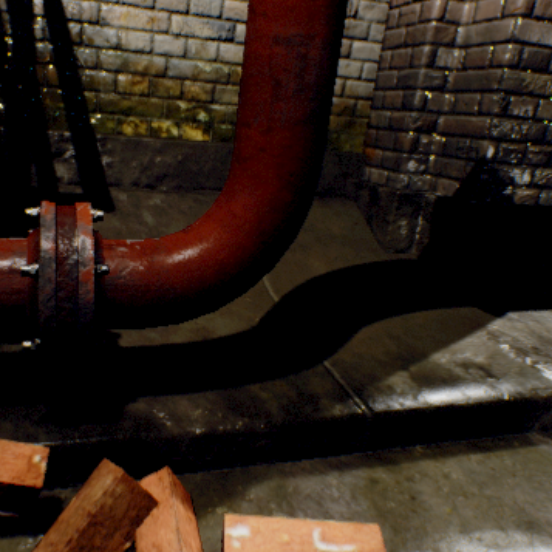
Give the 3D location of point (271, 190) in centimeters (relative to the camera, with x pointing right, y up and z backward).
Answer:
(-2, 20, -114)

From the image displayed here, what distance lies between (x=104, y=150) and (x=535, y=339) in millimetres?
1924

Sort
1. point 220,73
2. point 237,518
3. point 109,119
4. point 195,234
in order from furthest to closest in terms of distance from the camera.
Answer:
point 220,73
point 109,119
point 195,234
point 237,518

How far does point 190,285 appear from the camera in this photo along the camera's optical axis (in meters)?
1.13

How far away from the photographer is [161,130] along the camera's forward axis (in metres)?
2.32

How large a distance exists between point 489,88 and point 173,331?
1654 millimetres

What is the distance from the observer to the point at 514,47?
212 centimetres

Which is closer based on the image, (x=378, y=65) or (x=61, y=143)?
(x=61, y=143)

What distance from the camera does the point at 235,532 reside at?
0.98 meters

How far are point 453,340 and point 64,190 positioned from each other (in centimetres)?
166

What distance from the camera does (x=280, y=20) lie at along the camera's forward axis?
1042 mm

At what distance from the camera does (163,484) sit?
1.03 metres

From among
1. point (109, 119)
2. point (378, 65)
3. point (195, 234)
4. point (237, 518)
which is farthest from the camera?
point (378, 65)

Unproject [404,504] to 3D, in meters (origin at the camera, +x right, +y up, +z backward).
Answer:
(0.29, -0.55, -1.26)

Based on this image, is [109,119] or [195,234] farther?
[109,119]

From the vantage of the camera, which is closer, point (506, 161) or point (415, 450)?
point (415, 450)

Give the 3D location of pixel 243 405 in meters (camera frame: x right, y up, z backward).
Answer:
(-0.09, -0.34, -1.31)

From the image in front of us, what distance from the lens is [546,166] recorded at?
7.86 ft

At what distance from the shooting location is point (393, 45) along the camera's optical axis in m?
2.49

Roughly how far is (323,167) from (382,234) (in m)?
0.48

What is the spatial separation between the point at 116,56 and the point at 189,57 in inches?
13.3

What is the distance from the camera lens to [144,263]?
1.10 m

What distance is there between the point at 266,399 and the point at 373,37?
2053 millimetres
